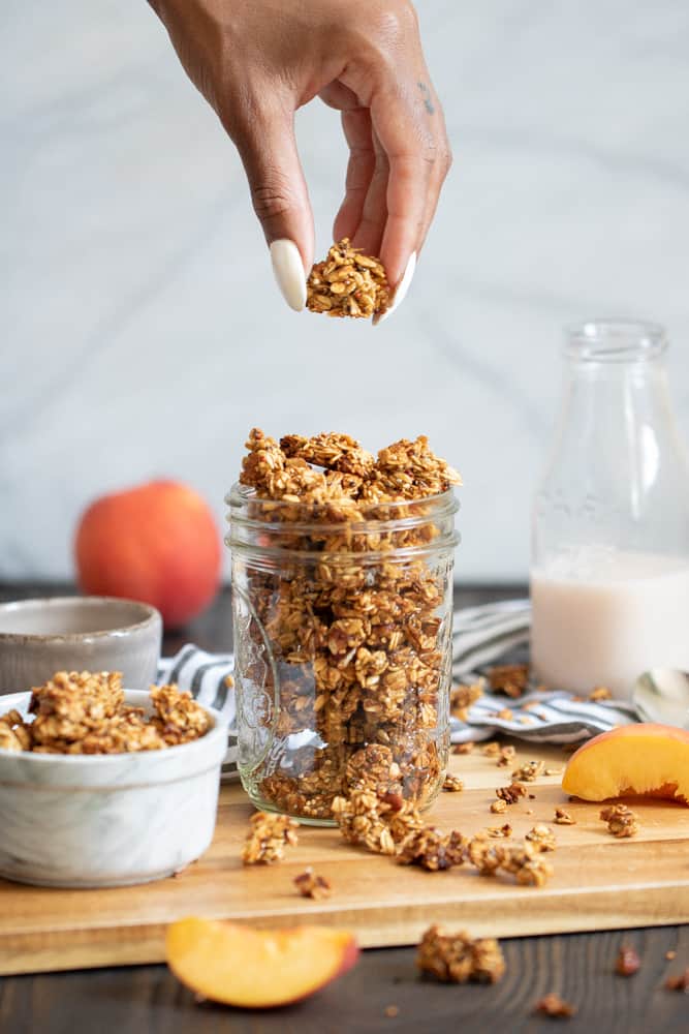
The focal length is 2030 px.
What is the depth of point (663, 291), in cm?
122.9
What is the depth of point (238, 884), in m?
0.70
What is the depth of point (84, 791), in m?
0.68
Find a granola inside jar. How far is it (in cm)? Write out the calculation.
Position in the image: (341, 620)
Edge pixels: (329, 822), (344, 437)
Span in the image = sqrt((344 - 329)^2 + (822 - 437)^2) = 385 px
Actual span ≈ 14.2 cm
Distance from the camera = focal length * actual span / span in the image = 2030 * 14.2 / 385 = 74.9 cm
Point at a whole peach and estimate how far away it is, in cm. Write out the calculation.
Position in the image: (151, 549)
Edge pixels: (79, 523), (219, 573)
Span in the image = sqrt((219 - 79)^2 + (573 - 523)^2) = 149 px
Actual span ≈ 8.2 cm
Distance from the camera = focal length * actual span / span in the image = 2030 * 8.2 / 149 = 111.7 cm
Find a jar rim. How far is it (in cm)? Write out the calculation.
Position in the image: (316, 509)
Edge pixels: (229, 511), (455, 511)
Span in the image = 455 - 229 = 226 px
Actual span ≈ 8.3 cm
Distance from the camera = focal length * actual span / span in the image = 2030 * 8.3 / 226 = 74.6 cm
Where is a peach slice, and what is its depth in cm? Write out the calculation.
Position in the image: (256, 962)
Edge pixels: (165, 955), (353, 964)
Span in the image = sqrt((353 - 165)^2 + (964 - 955)^2) = 188 px
Actual span ≈ 6.0 cm
Distance from the camera = focal length * actual span / span in the image = 2030 * 6.0 / 188 = 64.8 cm
